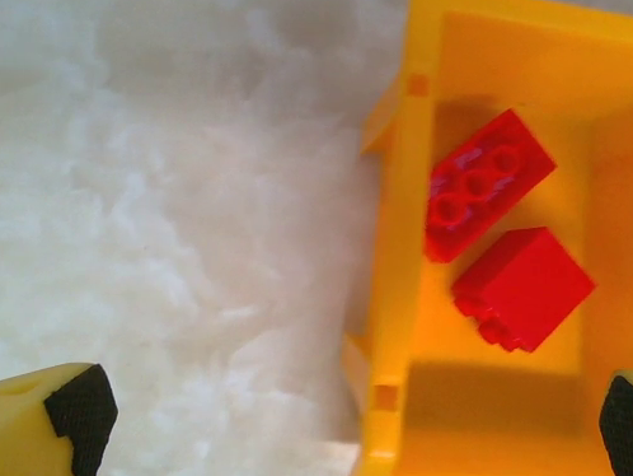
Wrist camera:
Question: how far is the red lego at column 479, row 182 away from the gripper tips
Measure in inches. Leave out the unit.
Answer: 5.1

